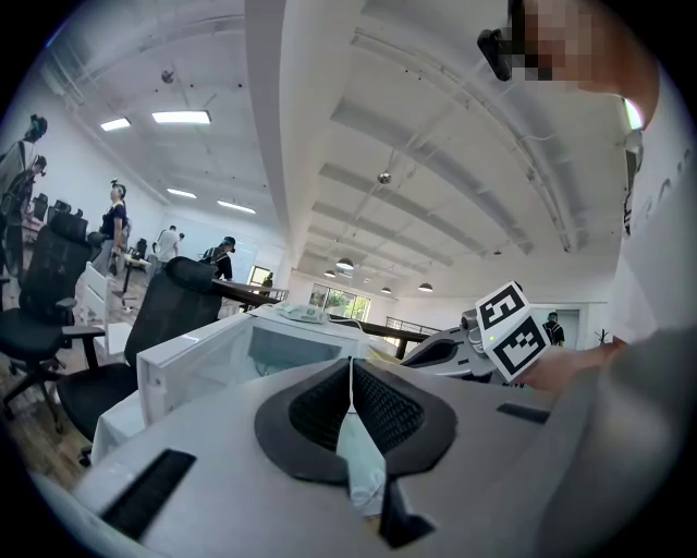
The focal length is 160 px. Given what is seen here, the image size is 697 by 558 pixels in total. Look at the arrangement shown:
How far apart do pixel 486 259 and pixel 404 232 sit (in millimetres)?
2924

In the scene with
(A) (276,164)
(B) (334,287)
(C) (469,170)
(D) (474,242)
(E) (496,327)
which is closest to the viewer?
(E) (496,327)

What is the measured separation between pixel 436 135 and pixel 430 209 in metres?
2.08

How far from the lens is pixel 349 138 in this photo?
2403 millimetres

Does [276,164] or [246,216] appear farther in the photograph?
[246,216]

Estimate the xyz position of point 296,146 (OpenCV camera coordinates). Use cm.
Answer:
(-56.1, -137.8, 141.6)

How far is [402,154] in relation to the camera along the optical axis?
2.32m

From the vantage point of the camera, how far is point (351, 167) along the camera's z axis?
3.10 metres

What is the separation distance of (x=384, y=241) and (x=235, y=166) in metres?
5.02

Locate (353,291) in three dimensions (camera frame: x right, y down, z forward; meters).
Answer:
(0.122, 0.543, 6.507)

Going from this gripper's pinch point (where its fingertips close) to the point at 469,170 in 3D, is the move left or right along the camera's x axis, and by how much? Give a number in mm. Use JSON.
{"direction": "right", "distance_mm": 2082}

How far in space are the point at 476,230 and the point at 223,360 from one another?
209.10 inches

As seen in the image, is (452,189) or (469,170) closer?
(469,170)

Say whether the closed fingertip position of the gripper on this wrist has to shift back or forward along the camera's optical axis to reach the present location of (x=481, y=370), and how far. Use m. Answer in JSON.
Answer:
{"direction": "forward", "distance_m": 0.029}

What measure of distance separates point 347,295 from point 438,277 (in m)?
3.66

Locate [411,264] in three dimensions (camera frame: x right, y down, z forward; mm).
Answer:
(2394, -536, 6260)

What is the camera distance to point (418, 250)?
5397mm

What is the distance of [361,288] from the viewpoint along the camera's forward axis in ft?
21.71

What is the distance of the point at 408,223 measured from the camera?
178.17 inches

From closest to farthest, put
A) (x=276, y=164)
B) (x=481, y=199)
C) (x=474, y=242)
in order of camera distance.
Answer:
1. (x=276, y=164)
2. (x=481, y=199)
3. (x=474, y=242)

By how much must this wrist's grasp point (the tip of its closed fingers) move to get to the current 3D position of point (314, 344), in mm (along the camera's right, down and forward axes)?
(-135, 183, 440)

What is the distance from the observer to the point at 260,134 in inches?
37.69

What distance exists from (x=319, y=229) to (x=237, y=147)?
351.4 cm

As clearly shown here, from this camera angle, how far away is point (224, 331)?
24.9 cm

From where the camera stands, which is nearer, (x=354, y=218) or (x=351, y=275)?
(x=354, y=218)

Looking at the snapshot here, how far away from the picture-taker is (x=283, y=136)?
1.04m

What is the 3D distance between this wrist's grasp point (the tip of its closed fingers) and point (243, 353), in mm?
466
